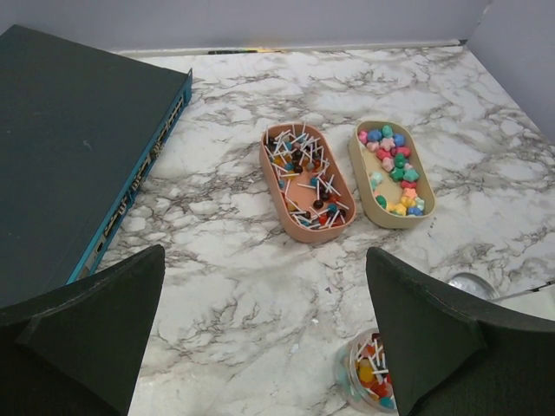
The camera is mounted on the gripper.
the surface at (219, 163) camera depth ... 52.2 centimetres.
depth reading for the surface at (27, 232) ... 37.3 centimetres.
foreground pick, the surface at (378, 397) vs the surface at (356, 302) ... The surface at (378, 397).
